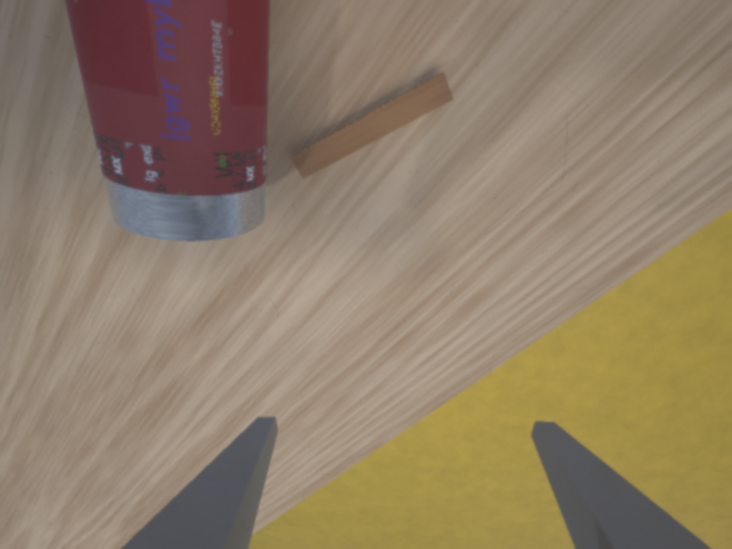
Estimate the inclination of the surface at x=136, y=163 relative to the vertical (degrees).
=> 86 degrees
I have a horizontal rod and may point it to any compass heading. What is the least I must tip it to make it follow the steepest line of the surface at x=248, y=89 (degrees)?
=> 69 degrees
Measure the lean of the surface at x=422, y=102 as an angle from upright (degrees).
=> 90 degrees
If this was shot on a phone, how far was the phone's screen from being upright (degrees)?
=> 60 degrees
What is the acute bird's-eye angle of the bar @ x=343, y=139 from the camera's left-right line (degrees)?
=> 27 degrees
